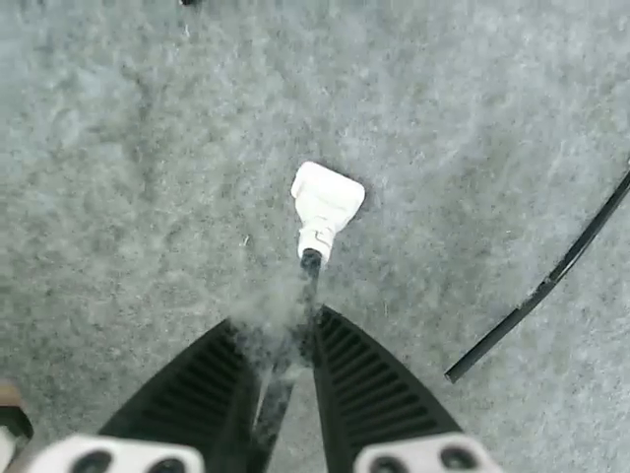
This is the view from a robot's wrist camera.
- the spot at pixel 185,420 or the spot at pixel 573,234 nearer to camera
= spot at pixel 185,420
- Checking: how far is the spot at pixel 497,285 from my camera right now? Give it in cm.
= 20.5
- How much farther from the camera is the spot at pixel 352,332 than the spot at pixel 198,436? Give it in cm.
= 3.7
- What is the distance between the camera and the spot at pixel 366,276? Give it in cm.
= 18.9
- I'd like the distance from the camera to the spot at pixel 346,252. Give it in cm.
= 18.3
